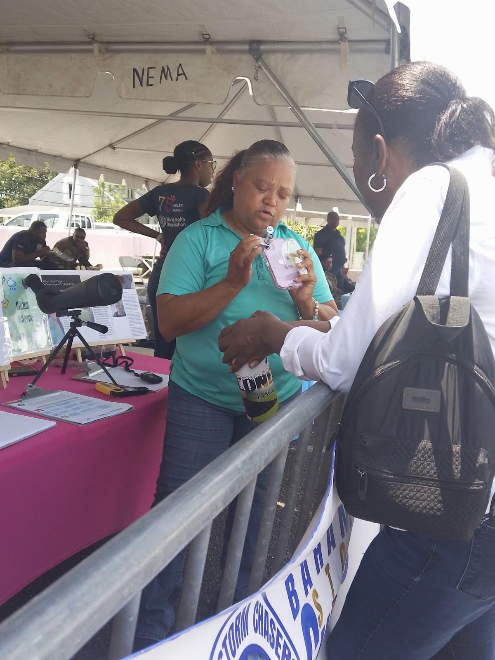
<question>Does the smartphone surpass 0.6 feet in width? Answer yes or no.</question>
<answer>no</answer>
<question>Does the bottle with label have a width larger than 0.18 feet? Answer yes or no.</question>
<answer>yes</answer>
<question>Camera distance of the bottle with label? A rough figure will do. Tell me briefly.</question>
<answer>The camera is separated from the bottle with label by 5 feet.</answer>
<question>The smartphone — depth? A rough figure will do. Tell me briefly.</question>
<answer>The distance from the camera to the smartphone is 6 feet.</answer>
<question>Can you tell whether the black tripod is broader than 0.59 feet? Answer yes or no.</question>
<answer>yes</answer>
